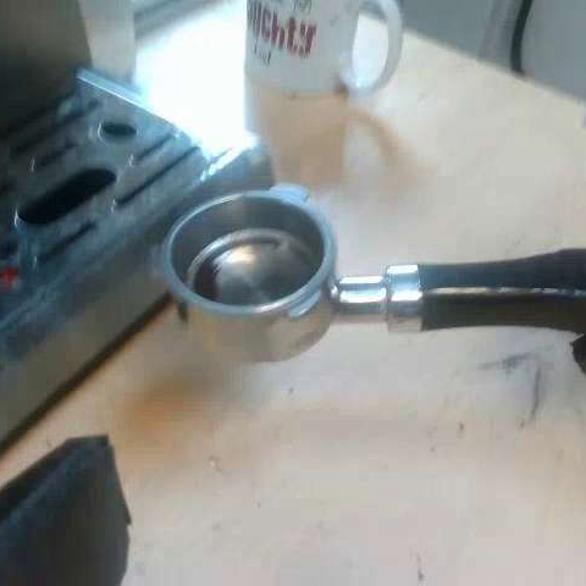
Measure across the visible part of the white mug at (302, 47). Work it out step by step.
Actual span ≈ 11.6 cm
Opposite edges: (245, 47), (401, 47)
Span in the image = 401 − 245 = 156 px
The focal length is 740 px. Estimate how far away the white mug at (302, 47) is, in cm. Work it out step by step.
Distance = focal length × actual span ÷ span in the image = 740 × 11.6 ÷ 156 = 55.0 cm
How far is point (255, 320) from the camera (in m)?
0.258
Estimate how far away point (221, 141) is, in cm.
39.7
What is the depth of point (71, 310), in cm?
30.7
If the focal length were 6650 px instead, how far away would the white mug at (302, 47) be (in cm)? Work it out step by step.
Distance = focal length × actual span ÷ span in the image = 6650 × 11.6 ÷ 156 = 494.5 cm
